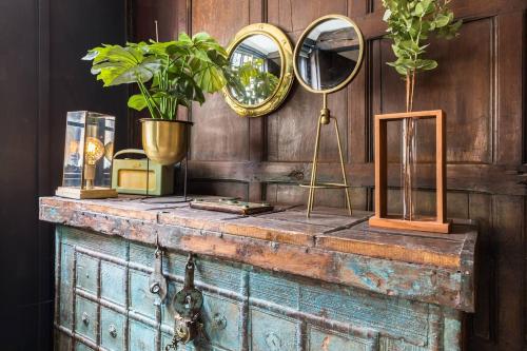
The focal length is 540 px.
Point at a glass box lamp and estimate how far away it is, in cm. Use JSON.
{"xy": [88, 156], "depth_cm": 175.0}
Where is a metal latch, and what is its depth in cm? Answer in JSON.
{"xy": [187, 309], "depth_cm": 137.6}
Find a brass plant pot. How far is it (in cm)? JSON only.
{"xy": [164, 139], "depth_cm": 164.0}
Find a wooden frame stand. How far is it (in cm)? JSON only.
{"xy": [384, 170], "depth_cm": 126.5}
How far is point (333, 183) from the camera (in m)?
1.588
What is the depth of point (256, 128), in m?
1.799
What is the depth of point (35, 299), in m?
1.998
